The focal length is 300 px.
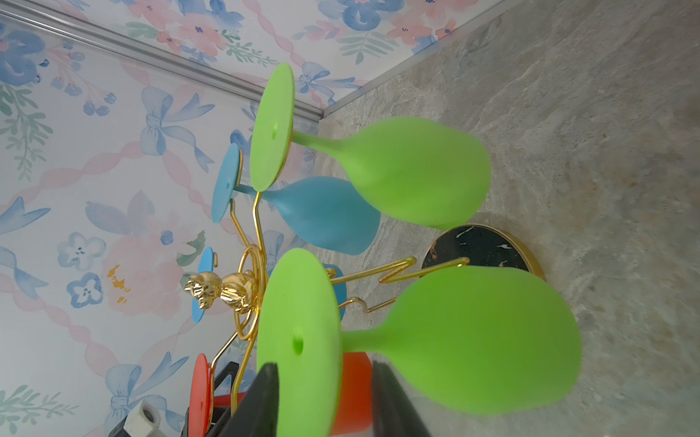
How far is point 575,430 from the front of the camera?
30.3 centimetres

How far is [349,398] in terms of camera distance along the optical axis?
0.298 metres

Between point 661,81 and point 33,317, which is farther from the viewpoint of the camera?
point 33,317

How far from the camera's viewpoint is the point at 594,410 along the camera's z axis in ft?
0.967

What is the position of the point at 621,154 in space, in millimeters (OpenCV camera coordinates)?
(248, -56, 299)

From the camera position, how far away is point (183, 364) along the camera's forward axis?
2.151ft

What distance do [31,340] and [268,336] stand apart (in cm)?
65.9

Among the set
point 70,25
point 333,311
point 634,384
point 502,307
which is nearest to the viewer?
point 333,311

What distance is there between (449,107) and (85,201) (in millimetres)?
687

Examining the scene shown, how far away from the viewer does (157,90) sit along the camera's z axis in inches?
24.78

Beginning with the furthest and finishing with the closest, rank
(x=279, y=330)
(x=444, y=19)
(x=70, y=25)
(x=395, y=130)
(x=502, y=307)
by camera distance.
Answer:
(x=70, y=25), (x=444, y=19), (x=395, y=130), (x=502, y=307), (x=279, y=330)

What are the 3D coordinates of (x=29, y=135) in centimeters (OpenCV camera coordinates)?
(-59.5, -14.6, 50.0)

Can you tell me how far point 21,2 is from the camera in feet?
1.565

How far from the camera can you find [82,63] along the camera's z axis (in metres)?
0.551

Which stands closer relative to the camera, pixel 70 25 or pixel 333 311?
pixel 333 311

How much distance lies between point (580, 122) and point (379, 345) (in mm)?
321

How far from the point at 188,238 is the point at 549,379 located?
0.684 meters

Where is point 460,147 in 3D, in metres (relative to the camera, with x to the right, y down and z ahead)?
(0.082, -0.051, 0.234)

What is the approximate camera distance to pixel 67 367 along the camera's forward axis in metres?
0.530

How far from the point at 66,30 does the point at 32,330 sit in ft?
1.749

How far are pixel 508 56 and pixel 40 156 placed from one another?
0.794 meters

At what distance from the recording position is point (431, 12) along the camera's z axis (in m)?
0.463
